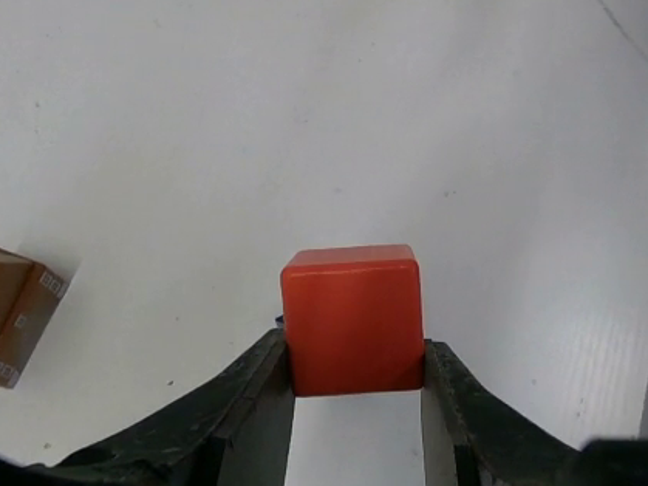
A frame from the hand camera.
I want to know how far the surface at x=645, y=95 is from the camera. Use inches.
It's 15.0 in away.
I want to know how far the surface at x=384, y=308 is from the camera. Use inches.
It's 5.1 in away.
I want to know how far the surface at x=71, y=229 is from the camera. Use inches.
It's 13.5 in away.
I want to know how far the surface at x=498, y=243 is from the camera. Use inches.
It's 13.3 in away.
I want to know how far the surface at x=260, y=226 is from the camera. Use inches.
It's 13.5 in away.
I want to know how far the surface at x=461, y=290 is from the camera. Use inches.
It's 12.9 in away.
